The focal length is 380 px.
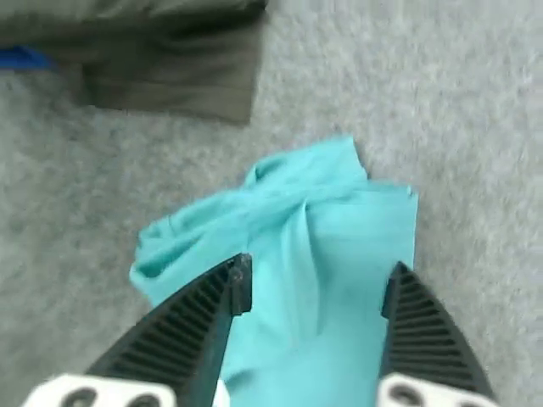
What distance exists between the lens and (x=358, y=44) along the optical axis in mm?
213

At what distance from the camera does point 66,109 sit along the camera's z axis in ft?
0.633

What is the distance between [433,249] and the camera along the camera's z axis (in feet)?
0.770

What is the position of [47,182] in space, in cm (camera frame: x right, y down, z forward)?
(-11.8, -1.1, 19.6)

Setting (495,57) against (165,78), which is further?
(495,57)

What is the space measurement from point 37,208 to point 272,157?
0.405 feet

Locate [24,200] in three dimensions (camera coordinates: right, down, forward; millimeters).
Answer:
(-130, -2, 195)

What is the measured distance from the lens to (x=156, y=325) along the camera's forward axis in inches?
3.71

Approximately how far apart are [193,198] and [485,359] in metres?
0.214

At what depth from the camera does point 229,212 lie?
7.69 inches

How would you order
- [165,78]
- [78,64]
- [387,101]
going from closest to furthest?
1. [78,64]
2. [165,78]
3. [387,101]

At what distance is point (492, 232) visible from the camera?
240mm

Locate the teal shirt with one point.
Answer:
[323, 236]

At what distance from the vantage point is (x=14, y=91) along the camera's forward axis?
188 mm

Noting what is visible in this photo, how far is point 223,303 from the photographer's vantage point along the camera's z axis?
0.109m

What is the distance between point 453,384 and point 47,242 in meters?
0.198

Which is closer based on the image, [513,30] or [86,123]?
[86,123]

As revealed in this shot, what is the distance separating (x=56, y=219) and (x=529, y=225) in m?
0.278
